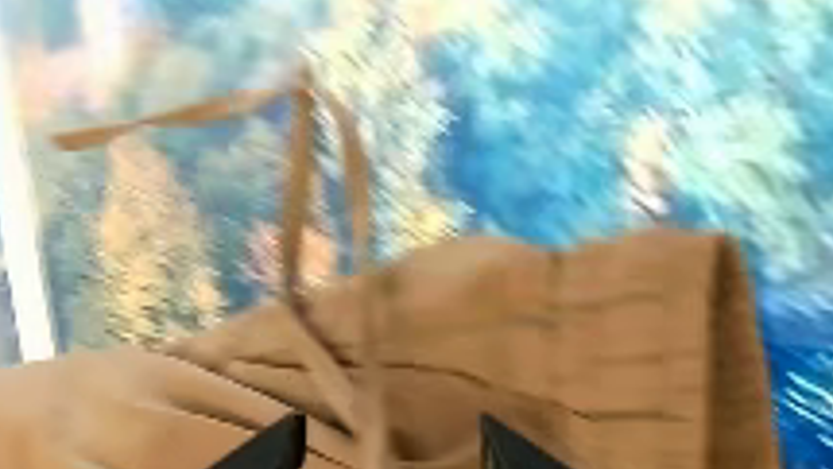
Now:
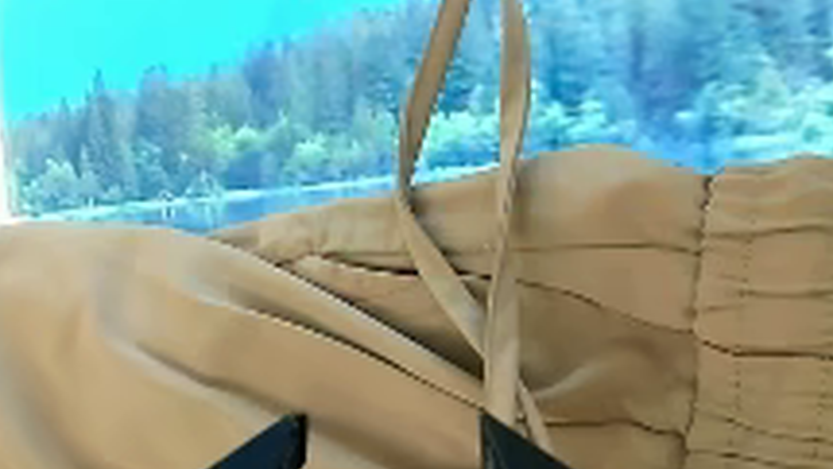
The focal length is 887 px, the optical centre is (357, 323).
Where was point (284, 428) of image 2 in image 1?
on the gripper
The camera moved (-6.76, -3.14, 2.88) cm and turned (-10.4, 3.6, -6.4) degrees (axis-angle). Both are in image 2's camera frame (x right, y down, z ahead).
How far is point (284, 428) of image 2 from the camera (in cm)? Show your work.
In image 1: it moves with the camera, so can't triangulate
Estimated depth ≈ 15.7 cm
